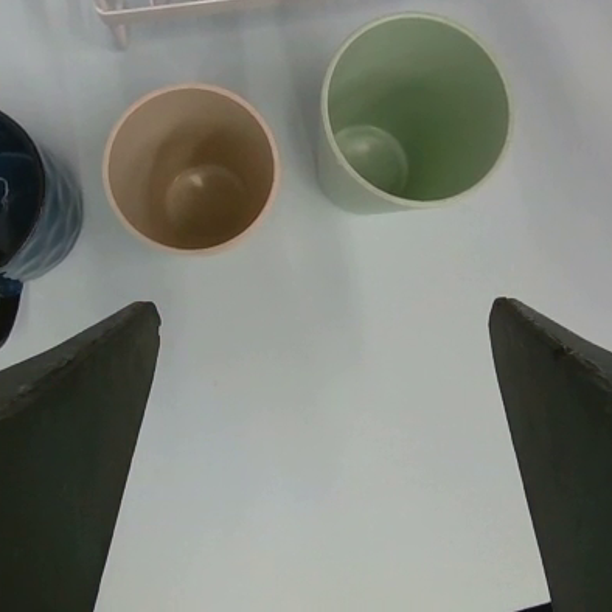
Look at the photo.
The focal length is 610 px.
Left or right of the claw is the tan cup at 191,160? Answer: left
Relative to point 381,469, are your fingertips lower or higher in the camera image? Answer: higher
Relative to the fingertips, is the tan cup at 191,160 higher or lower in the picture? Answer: higher
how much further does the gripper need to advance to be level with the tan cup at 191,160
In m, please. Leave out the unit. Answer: 0.187
